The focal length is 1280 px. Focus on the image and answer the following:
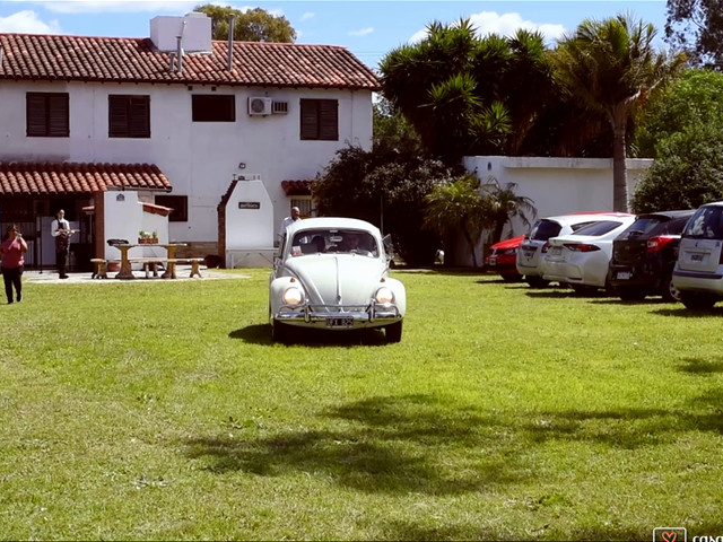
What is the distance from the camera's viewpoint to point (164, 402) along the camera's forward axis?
1128 centimetres

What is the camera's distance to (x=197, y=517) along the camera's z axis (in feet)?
23.0

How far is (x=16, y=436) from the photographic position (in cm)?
956

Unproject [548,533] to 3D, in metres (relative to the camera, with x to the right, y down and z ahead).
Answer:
(0.98, 1.38, 6.71)

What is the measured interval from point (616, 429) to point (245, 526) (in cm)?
393

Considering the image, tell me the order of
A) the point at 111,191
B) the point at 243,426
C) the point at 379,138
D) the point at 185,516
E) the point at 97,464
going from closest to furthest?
the point at 185,516 → the point at 97,464 → the point at 243,426 → the point at 111,191 → the point at 379,138

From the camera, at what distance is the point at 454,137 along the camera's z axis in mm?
40729

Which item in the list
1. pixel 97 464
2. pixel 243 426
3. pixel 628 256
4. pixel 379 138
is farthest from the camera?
pixel 379 138

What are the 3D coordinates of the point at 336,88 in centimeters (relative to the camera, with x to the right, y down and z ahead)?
(-88, -634, 4435)

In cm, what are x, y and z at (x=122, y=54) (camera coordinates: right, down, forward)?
(-819, -742, 4384)

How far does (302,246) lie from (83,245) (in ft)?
75.5

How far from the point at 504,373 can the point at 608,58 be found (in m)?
23.7

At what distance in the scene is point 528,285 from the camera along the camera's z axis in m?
28.1

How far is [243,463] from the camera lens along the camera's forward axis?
336 inches

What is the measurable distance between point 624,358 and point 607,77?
22504 millimetres

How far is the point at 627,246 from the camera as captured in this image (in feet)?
72.0

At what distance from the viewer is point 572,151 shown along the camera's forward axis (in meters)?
43.9

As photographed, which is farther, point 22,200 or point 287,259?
point 22,200

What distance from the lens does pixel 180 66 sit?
1702 inches

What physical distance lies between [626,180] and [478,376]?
26.3m

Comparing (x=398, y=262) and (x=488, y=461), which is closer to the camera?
(x=488, y=461)

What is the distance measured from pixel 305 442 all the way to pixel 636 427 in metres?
2.58

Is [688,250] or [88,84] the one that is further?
[88,84]
